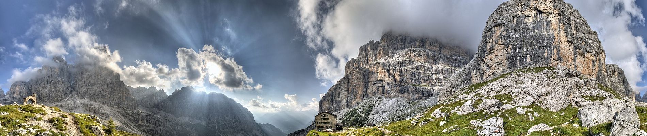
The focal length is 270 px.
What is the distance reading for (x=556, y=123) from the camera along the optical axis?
194ft

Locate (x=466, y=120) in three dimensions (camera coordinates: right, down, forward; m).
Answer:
(37.75, 13.78, 72.12)

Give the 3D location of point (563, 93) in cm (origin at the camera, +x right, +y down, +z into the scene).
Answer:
(6852, 726, 7825)

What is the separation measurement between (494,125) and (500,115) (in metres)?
17.8

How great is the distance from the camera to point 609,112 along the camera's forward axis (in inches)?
1981

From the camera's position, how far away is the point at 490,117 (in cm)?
7131

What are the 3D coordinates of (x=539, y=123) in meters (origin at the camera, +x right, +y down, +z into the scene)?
(48.13, 12.35, 61.03)

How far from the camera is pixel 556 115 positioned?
68688 mm

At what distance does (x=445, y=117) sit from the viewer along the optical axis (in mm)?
77000

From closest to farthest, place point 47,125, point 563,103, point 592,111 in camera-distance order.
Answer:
point 592,111, point 47,125, point 563,103

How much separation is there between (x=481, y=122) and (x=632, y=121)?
77.2ft

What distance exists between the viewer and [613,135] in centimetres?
4459

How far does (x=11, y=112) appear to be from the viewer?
6794 centimetres

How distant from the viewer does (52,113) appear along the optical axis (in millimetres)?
75812

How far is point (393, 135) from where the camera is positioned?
7219 cm

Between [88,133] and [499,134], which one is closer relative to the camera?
[499,134]

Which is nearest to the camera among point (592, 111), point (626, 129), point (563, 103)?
point (626, 129)

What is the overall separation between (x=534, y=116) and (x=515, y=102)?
416 inches

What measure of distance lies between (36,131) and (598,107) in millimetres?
114632

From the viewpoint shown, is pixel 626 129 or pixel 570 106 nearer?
pixel 626 129

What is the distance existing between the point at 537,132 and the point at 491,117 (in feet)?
55.8

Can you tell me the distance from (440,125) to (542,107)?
29.0 m
